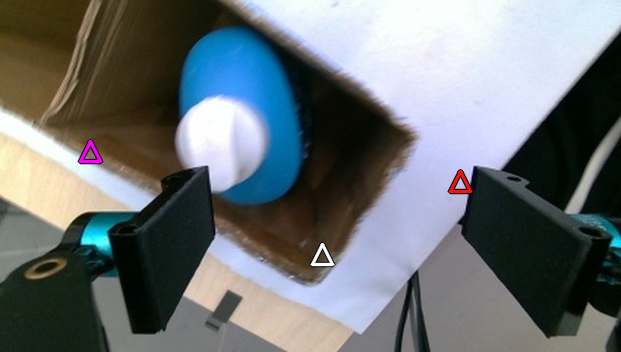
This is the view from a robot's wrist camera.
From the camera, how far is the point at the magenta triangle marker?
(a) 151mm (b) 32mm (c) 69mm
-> (a)
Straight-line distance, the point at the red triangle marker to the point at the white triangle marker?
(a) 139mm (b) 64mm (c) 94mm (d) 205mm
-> (d)
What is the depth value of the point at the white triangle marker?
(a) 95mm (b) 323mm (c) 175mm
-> (c)
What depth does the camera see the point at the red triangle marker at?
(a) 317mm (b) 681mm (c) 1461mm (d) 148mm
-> (a)
